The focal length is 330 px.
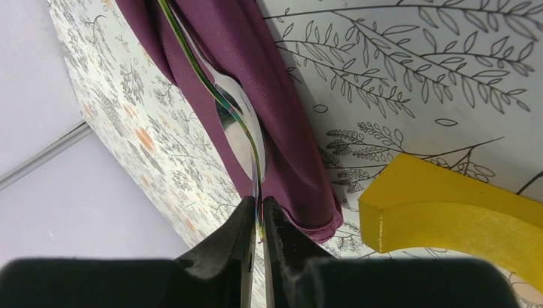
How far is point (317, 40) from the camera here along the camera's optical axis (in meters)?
0.107

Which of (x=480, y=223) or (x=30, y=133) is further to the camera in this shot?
(x=30, y=133)

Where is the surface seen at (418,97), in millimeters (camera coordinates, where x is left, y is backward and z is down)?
(-41, -93, -16)

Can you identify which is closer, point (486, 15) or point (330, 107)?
point (486, 15)

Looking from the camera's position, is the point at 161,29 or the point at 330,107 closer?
the point at 330,107

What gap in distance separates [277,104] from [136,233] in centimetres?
102.6

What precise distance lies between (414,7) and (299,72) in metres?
0.051

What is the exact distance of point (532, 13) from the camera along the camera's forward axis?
0.064m

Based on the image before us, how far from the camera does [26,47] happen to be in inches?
16.38

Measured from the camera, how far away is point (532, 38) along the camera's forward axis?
0.218ft

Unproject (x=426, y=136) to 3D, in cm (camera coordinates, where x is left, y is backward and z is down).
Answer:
(-4.7, -10.0, -0.5)

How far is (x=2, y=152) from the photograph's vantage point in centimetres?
70.7

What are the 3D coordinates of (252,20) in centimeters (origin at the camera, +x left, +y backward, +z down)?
(0.7, -11.8, -4.8)

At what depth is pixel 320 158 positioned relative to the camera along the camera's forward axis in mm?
141

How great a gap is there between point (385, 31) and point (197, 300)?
80 millimetres

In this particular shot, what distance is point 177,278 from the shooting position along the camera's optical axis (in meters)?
0.039

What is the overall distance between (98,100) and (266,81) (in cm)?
48.5

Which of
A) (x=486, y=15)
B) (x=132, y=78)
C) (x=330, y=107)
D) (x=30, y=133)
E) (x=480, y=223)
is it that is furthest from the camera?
(x=30, y=133)

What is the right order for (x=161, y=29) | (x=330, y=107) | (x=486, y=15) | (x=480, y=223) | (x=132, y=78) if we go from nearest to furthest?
(x=486, y=15)
(x=480, y=223)
(x=330, y=107)
(x=161, y=29)
(x=132, y=78)

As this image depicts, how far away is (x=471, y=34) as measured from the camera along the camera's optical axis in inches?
2.90

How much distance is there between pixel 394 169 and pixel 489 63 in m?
0.041

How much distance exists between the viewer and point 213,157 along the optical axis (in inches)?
10.39

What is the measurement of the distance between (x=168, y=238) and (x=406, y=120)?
1066 millimetres
